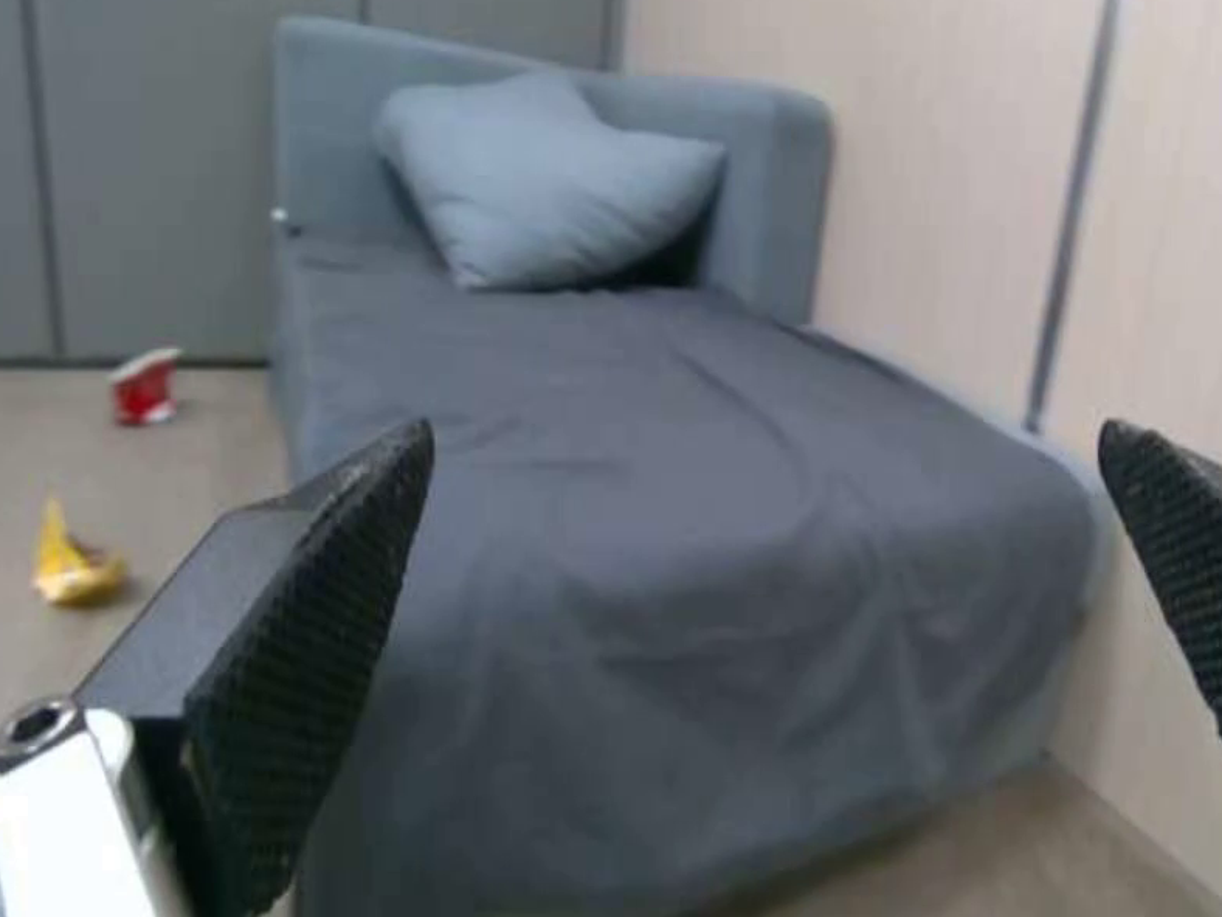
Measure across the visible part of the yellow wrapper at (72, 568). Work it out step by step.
Actual span ≈ 11.2 cm
Edges: (39, 539), (105, 598)
Span in pixels = √((105 − 39)² + (598 − 539)²) = 89 px
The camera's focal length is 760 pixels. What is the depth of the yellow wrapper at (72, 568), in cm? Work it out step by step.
Depth = focal length × actual span ÷ span in pixels = 760 × 11.2 ÷ 89 = 95.6 cm
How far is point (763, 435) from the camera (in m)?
0.742
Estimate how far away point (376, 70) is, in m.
1.523
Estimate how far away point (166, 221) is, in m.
1.555
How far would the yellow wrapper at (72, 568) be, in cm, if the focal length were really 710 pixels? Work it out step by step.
Depth = focal length × actual span ÷ span in pixels = 710 × 11.2 ÷ 89 = 89.3 cm
